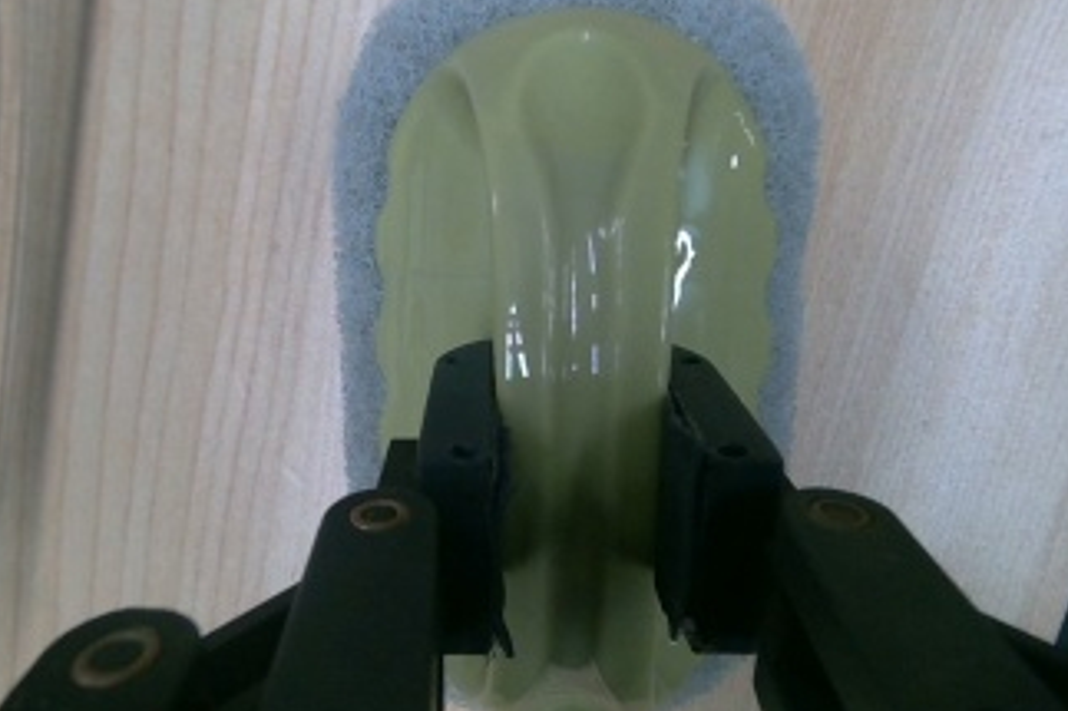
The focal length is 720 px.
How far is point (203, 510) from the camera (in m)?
0.178
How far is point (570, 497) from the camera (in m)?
0.088
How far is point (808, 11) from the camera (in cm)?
14.7
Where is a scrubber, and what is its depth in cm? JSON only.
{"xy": [576, 140], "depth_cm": 8.6}
